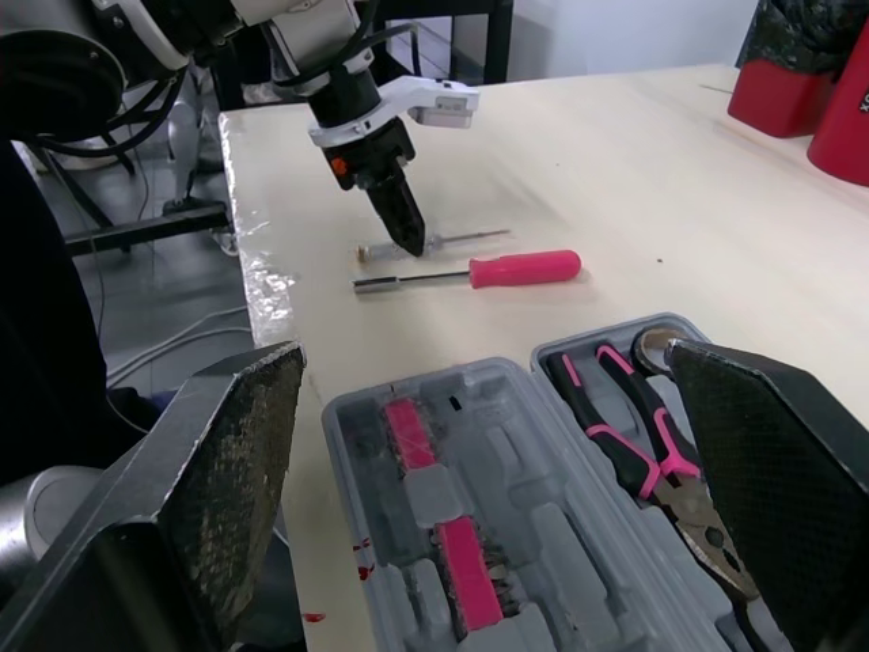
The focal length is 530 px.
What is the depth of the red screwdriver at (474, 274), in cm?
38.8
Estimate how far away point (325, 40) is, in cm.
31.4
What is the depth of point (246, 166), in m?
0.544
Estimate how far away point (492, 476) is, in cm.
27.3
